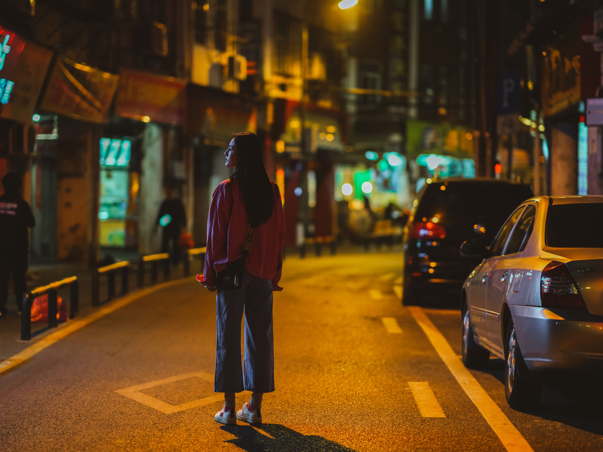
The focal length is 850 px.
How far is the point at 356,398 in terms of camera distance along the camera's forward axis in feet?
21.4

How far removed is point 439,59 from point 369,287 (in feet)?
96.5

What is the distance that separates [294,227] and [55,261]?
13.4 m

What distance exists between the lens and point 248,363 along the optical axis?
5.61 m

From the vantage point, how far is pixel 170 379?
23.7 ft

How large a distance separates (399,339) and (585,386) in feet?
9.07

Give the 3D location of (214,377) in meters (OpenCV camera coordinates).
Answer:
(-0.64, 1.12, 6.29)

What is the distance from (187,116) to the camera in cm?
2428

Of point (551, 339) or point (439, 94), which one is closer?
point (551, 339)

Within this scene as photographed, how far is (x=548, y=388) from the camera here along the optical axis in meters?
7.11

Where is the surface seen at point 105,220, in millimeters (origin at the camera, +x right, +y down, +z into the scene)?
(-5400, -150, 23513)

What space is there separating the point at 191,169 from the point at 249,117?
12.6 feet

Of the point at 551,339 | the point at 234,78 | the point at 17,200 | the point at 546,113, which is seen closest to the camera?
the point at 551,339

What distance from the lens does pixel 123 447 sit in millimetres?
5132

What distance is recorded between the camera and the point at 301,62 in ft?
105

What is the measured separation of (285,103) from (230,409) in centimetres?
2530

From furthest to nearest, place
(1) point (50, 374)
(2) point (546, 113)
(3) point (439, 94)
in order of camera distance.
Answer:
(3) point (439, 94), (2) point (546, 113), (1) point (50, 374)

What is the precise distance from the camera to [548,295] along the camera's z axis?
5.62 meters

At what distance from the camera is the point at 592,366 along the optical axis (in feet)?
18.0

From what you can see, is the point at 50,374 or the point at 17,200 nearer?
the point at 50,374

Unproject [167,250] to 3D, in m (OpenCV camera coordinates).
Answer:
(-3.14, 0.58, 19.98)

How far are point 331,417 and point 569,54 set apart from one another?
11458mm
